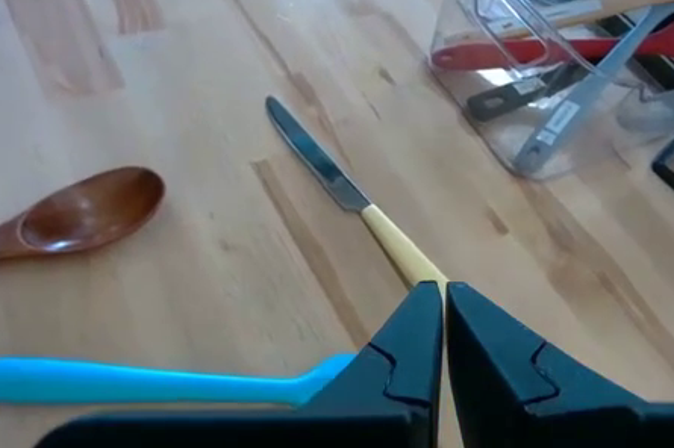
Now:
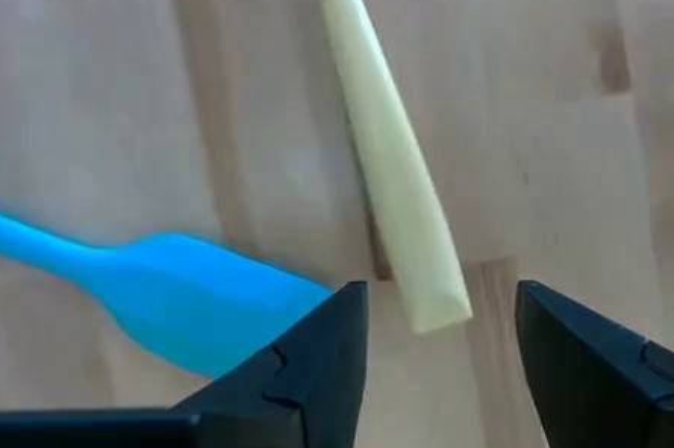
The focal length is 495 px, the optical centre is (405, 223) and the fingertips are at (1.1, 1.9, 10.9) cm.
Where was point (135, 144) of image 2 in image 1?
[297, 318]
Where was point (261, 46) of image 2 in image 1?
[348, 255]
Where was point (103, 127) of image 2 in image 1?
[277, 313]
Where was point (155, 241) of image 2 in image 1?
[326, 363]
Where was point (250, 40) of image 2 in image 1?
[342, 254]
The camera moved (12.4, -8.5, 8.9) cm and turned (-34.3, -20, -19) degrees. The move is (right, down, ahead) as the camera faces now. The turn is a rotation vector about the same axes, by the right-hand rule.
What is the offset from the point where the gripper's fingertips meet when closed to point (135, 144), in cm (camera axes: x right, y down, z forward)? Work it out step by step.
Same point in image 1: (297, 318)
Lens distortion: small
Corrected for the turn = (297, 318) rotated by (34.3, 20, 19) degrees = (499, -2)
Shift in x = 499 - 135 = 364 px
Pixels from centre = 499 - 405 = 94 px
Depth = (focal length * move right - pixels from centre * move ahead) / shift = (495 * 12.4 - 94 * 8.9) / 364 = (6138 - 836.6) / 364 = 5301.4 / 364 = 14.6 cm
Right of the camera: about -8.1 cm
Down from the camera: about -2.4 cm
Offset = (right, down, depth) - fingertips = (-8.1, -2.4, 14.6) - (1.1, 1.9, 10.9) = (-9.2, -4.3, 3.7) cm
Is that point where the fingertips would close? no
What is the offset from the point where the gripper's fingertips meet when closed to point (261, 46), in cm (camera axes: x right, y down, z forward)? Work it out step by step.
Same point in image 1: (348, 255)
Lens distortion: small
Corrected for the turn = (348, 255) rotated by (34.3, 20, 19) degrees = (580, -63)
Shift in x = 580 - 261 = 319 px
Pixels from centre = 580 - 405 = 175 px
Depth = (focal length * move right - pixels from centre * move ahead) / shift = (495 * 12.4 - 175 * 8.9) / 319 = (6138 - 1557.5) / 319 = 4580.5 / 319 = 14.4 cm
Right of the camera = (x - centre x) * depth / focal length = (261 - 405) * 14.4 / 495 = -4.2 cm
Down from the camera = (y - centre y) * depth / focal length = (46 - 223) * 14.4 / 495 = -5.1 cm
Offset = (right, down, depth) - fingertips = (-4.2, -5.1, 14.4) - (1.1, 1.9, 10.9) = (-5.3, -7.0, 3.5) cm
Is that point where the fingertips would close? no
